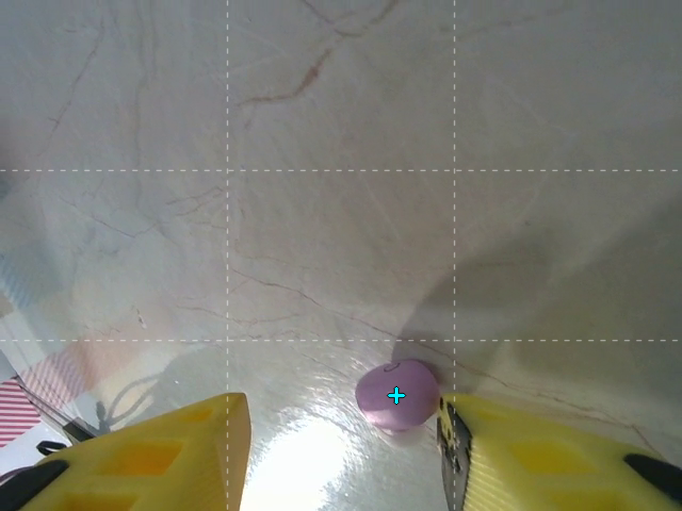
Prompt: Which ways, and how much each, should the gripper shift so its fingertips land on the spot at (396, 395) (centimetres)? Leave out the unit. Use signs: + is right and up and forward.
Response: [1.2, 0.3, 0.3]

